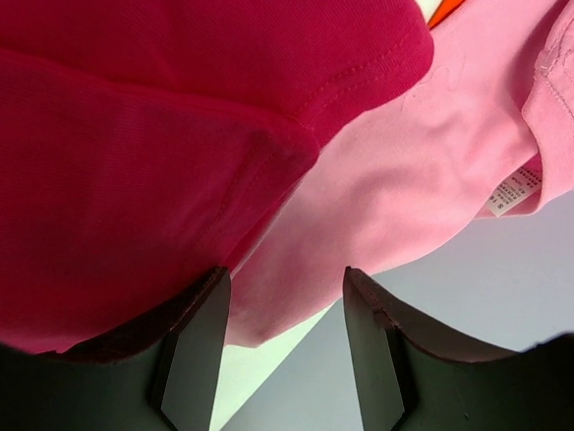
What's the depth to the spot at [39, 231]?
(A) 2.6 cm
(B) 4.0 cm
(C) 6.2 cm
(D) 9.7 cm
D

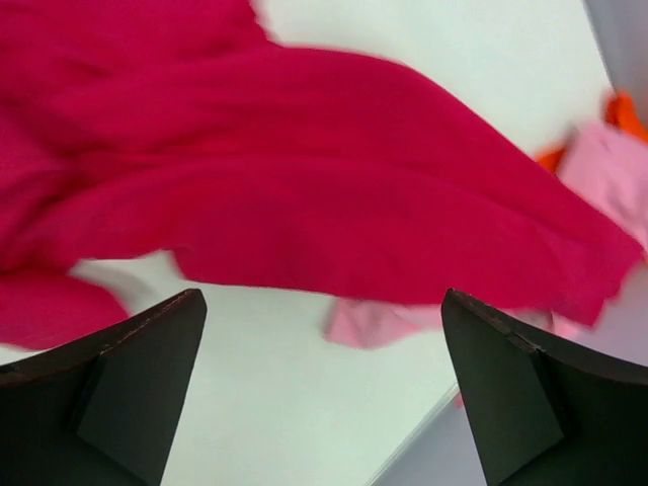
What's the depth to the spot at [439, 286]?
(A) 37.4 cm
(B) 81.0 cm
A

